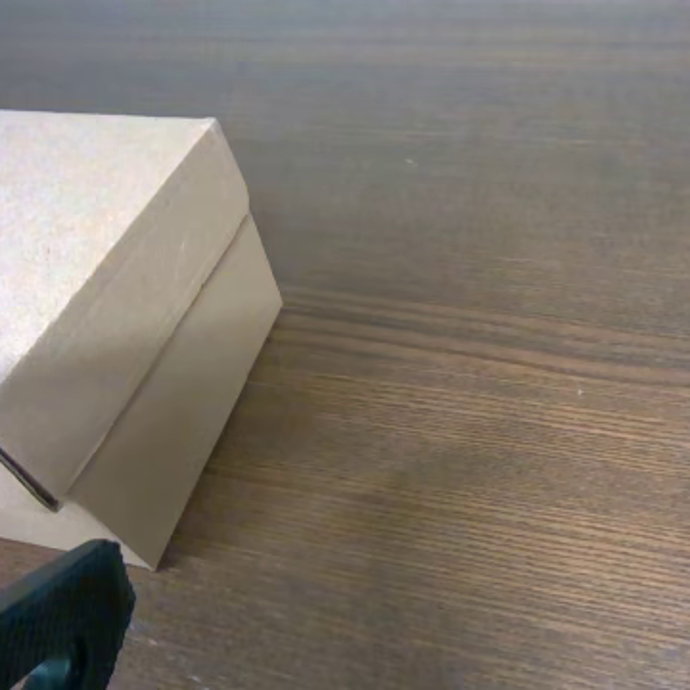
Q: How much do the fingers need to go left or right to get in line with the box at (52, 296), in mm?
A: From here, 102 mm to the left.
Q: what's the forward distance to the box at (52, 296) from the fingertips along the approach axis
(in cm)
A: Looks like 8.5 cm.
